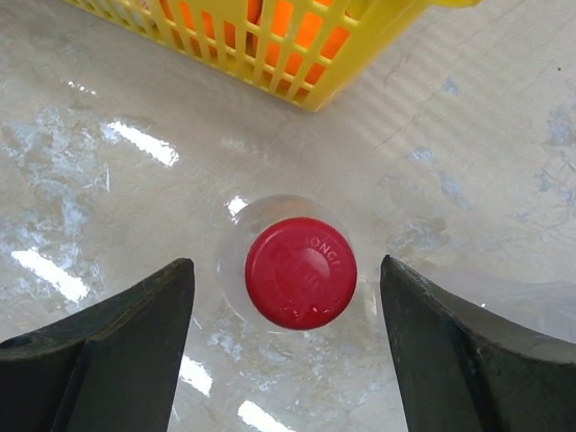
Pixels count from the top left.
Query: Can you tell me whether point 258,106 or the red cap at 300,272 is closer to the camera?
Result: the red cap at 300,272
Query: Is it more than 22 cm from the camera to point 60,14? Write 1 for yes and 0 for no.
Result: 1
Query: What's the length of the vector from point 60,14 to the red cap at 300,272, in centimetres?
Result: 34.9 cm
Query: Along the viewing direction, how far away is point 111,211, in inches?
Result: 12.9 in
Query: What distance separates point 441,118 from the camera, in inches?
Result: 14.4 in
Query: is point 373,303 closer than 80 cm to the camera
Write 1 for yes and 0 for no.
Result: 1
